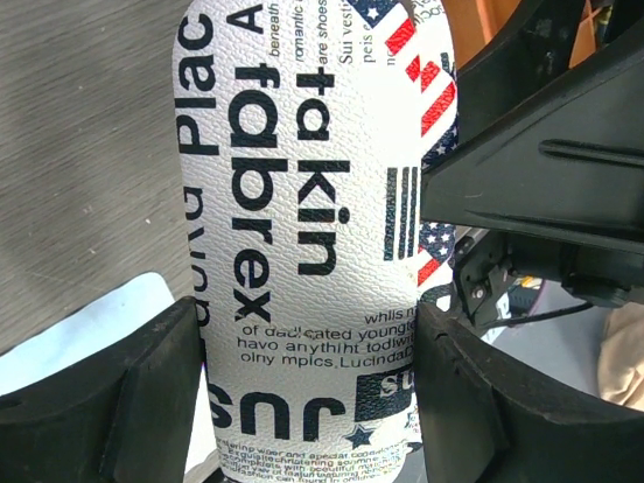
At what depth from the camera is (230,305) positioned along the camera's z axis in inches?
5.14

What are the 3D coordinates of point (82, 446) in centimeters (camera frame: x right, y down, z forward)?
(-3.4, 2.9, 7.0)

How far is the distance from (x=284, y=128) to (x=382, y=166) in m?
0.03

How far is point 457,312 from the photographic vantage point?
1.601ft

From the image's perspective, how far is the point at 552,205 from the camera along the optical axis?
0.14 m

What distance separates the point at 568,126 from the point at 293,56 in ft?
0.24

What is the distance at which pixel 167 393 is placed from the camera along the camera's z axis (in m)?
0.11

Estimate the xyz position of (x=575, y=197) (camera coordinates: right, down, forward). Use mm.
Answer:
(70, -12, 139)

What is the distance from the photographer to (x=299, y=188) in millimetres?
120

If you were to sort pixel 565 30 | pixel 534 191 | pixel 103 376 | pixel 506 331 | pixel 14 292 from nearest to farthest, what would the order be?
pixel 103 376 < pixel 534 191 < pixel 565 30 < pixel 14 292 < pixel 506 331

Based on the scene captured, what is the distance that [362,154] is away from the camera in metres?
0.12

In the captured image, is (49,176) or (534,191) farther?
(49,176)

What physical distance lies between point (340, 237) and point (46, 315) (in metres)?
0.21

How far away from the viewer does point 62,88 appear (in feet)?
0.82

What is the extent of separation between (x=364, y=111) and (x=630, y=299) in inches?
16.23

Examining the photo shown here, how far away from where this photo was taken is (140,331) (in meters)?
0.11

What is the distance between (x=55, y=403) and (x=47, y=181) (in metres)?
0.21

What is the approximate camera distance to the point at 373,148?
11.9 cm

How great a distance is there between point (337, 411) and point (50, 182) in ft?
0.65

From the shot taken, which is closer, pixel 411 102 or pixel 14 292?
pixel 411 102

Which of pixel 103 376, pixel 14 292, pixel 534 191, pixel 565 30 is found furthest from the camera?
pixel 14 292

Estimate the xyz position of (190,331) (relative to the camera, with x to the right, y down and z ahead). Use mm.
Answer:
(-34, 23, 130)

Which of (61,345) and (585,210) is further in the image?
(61,345)
